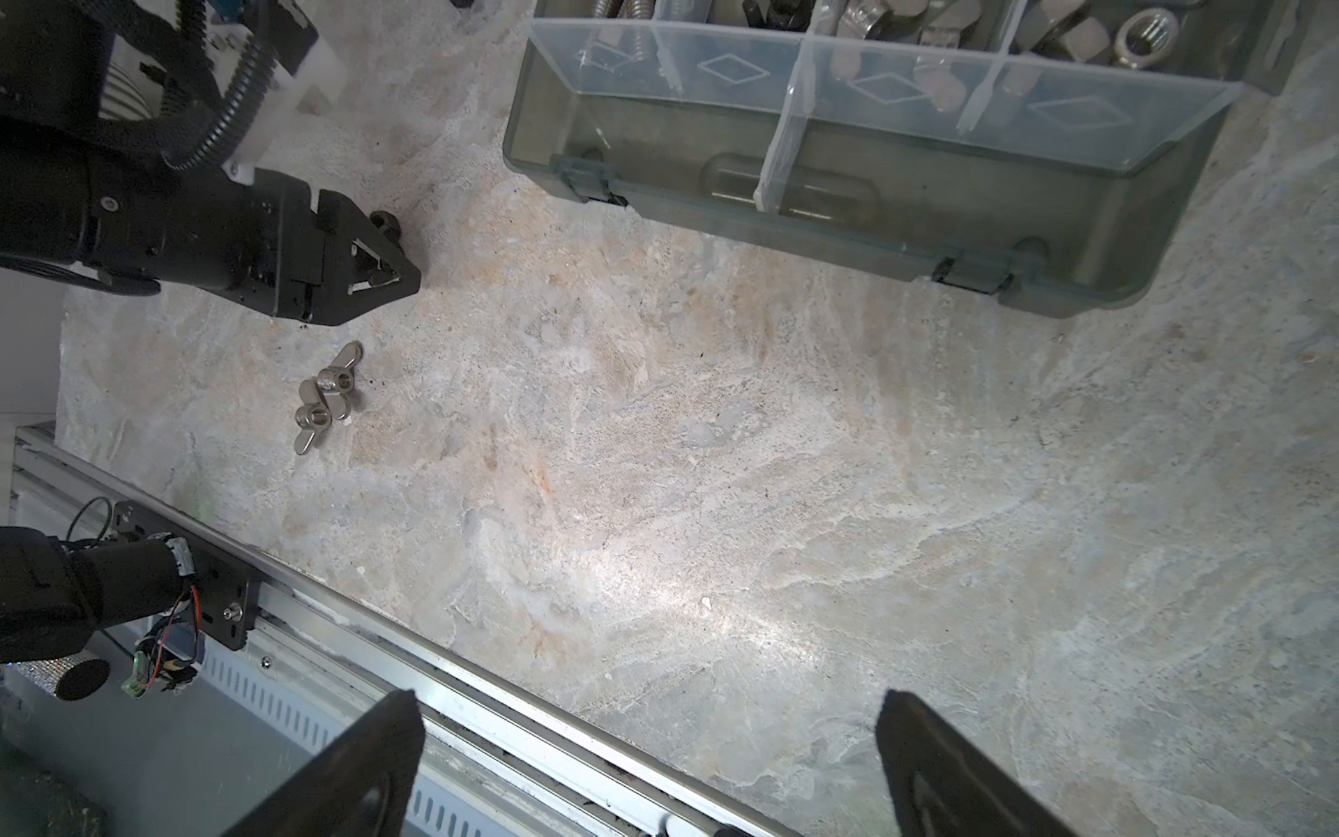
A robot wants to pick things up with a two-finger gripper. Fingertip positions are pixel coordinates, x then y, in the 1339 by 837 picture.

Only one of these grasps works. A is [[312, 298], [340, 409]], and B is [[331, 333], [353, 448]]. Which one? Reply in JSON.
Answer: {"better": "B", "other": "finger_hits_object"}

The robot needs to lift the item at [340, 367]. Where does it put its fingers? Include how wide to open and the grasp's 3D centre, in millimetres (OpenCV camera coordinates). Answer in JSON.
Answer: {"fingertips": [[336, 338], [351, 441]], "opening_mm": 76, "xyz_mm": [-236, -45, 365]}

